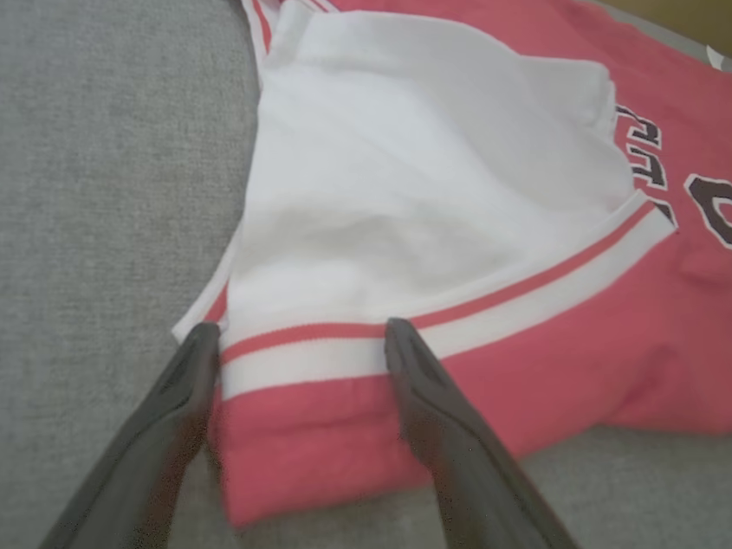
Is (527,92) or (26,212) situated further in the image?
(527,92)

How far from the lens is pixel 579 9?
0.835ft

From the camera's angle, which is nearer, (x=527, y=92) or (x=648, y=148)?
(x=527, y=92)

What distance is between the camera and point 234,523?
0.254ft

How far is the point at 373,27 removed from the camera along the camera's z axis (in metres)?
0.150

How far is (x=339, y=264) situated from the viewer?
4.43 inches

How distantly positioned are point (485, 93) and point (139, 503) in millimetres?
156

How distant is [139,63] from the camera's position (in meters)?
0.125

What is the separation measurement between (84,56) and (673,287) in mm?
199

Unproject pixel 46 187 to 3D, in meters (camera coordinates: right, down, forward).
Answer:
(-0.079, -0.022, 0.095)

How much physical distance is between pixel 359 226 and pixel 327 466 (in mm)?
61

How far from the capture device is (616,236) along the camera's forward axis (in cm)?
14.6

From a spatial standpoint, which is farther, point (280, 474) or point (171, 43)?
point (171, 43)

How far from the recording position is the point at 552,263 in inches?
5.24

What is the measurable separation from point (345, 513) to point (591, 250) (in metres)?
0.106

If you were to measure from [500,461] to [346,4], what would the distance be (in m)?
0.169

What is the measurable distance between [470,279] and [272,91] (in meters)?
0.084

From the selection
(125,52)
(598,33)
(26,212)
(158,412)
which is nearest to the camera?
(158,412)

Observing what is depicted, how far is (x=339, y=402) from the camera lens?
0.312ft

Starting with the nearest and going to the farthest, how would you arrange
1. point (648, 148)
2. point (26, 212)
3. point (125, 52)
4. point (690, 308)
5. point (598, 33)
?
1. point (26, 212)
2. point (125, 52)
3. point (690, 308)
4. point (648, 148)
5. point (598, 33)

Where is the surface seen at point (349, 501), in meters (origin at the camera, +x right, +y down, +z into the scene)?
(-0.004, 0.052, 0.095)

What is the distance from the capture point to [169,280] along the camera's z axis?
9.8 cm

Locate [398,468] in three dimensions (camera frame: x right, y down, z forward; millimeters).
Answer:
(7, 44, 95)
